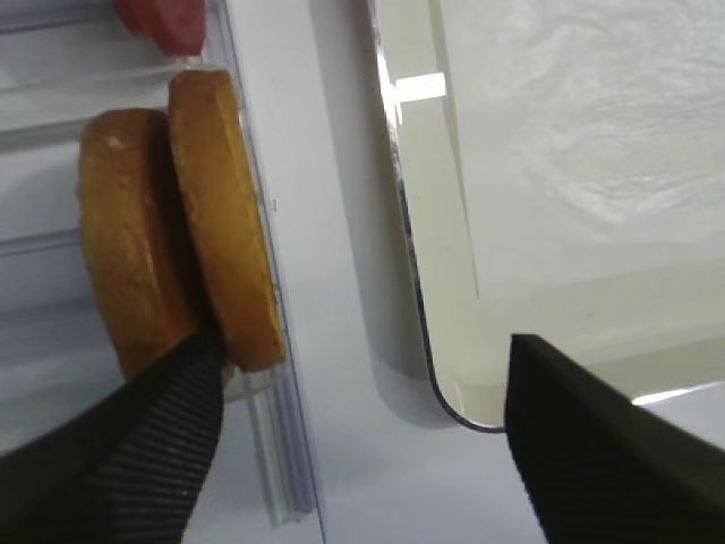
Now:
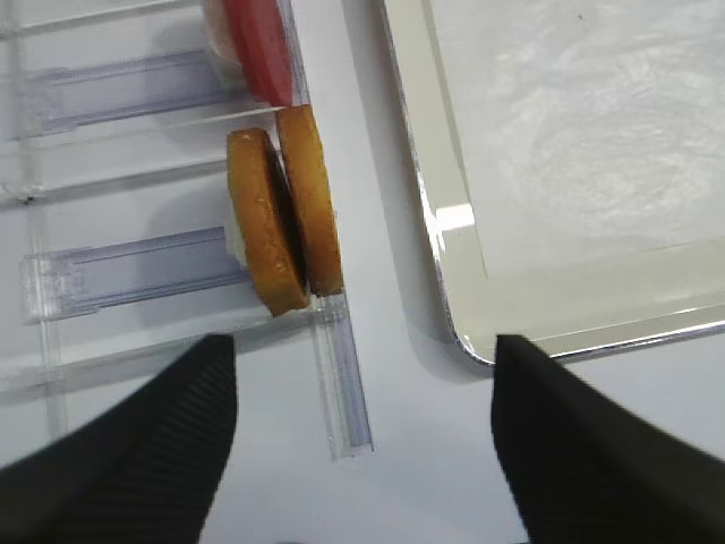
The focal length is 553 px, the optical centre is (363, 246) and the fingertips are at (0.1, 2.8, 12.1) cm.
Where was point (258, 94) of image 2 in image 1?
[143, 35]
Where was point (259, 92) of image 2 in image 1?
[145, 34]
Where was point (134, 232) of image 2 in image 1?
out of view
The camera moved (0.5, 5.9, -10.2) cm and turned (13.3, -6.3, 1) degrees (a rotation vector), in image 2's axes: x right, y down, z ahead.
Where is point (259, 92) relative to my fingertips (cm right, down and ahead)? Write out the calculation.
Match in image 1: (145, 34)
Lens distortion: small
Corrected for the turn = (145, 34) rotated by (-13.3, 6.3, -1) degrees = (221, 179)
Shift in y = 179 - 92 = 87 px
Pixels from centre = 179 - 246 = -67 px
Depth = (focal length * move down - pixels from centre * move ahead) / shift = (553 * 5.9 - (-67) * (-10.2)) / 87 = (3262.7 - 683.4) / 87 = 2579.3 / 87 = 29.6 cm
Right of the camera = (x - centre x) * depth / focal length = (259 - 363) * 29.6 / 553 = -5.6 cm
Down from the camera = (y - centre y) * depth / focal length = (92 - 246) * 29.6 / 553 = -8.2 cm
From the fingertips = (right, down, depth) - fingertips = (-5.6, -8.2, 29.6) - (0.1, 2.8, 12.1) = (-5.7, -11.0, 17.5) cm
If I closed now, would that point be between the fingertips? no
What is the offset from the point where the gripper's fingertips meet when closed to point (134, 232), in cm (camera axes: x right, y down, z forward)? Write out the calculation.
Match in image 1: out of view, so can't triangulate
Depth by eye: about 33.4 cm
Right of the camera = (x - centre x) * depth / focal length = (134 - 363) * 33.4 / 553 = -13.8 cm
Down from the camera = (y - centre y) * depth / focal length = (232 - 246) * 33.4 / 553 = -0.8 cm
From the fingertips = (right, down, depth) - fingertips = (-13.8, -0.8, 33.4) - (0.1, 2.8, 12.1) = (-13.9, -3.6, 21.3) cm
If I closed now, would that point be between the fingertips? no
